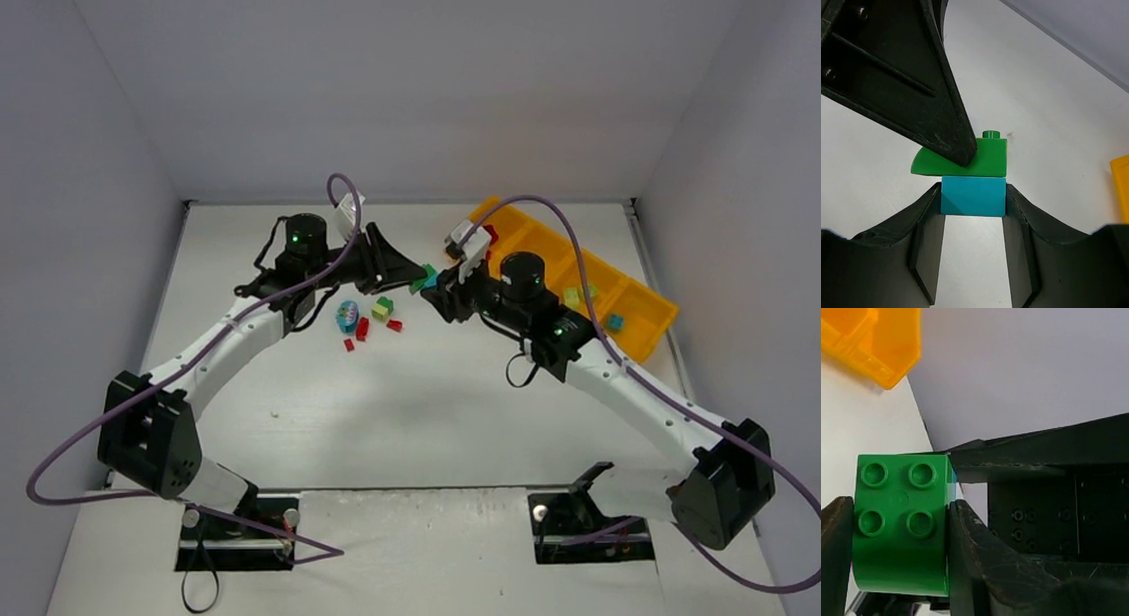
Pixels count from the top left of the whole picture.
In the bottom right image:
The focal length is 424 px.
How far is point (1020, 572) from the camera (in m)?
0.08
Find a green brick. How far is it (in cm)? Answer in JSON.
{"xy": [903, 538], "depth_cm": 13.6}
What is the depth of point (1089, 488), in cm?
18.5
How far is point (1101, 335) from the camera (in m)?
0.63
